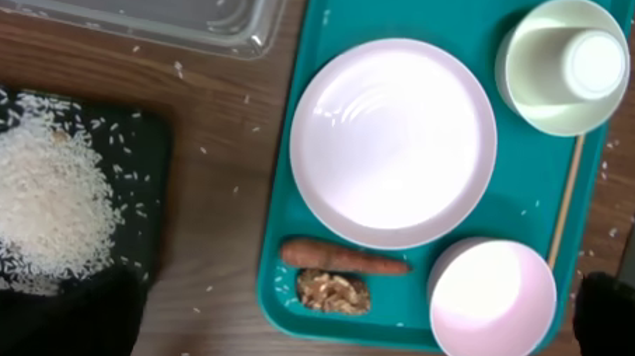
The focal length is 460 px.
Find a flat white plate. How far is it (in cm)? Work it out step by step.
Pixel: (394, 142)
Edge pixels: (393, 38), (393, 250)
Size in pixels = 250 - 38 = 212 px
True size ≈ 18.9 cm
Distance = focal length * true size / size in pixels = 460 * 18.9 / 212 = 41.0 cm
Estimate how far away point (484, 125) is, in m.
0.422
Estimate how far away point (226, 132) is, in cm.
39.9
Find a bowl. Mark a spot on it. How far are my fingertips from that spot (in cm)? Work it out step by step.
Where the fingertips would meet: pixel (355, 289), depth ≈ 9.5 cm
Bowl: pixel (527, 86), depth ≈ 38.4 cm
Forward = object depth - fingertip depth = 38.4 - 9.5 = 28.9 cm
Right of the fingertips ≈ 14.2 cm
Down from the fingertips ≈ -7.0 cm
Distance = sqrt(forward^2 + right^2 + down^2) = sqrt(28.9^2 + 14.2^2 + (-7.0)^2) = 33.0 cm
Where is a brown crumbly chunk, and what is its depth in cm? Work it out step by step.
Pixel: (332, 290)
Edge pixels: (297, 288), (369, 296)
Size in pixels = sqrt((369 - 297)^2 + (296 - 288)^2) = 72 px
True size ≈ 6.4 cm
Distance = focal length * true size / size in pixels = 460 * 6.4 / 72 = 40.9 cm
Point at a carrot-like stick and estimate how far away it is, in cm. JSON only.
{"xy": [342, 254], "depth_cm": 40.4}
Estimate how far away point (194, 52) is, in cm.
38.8
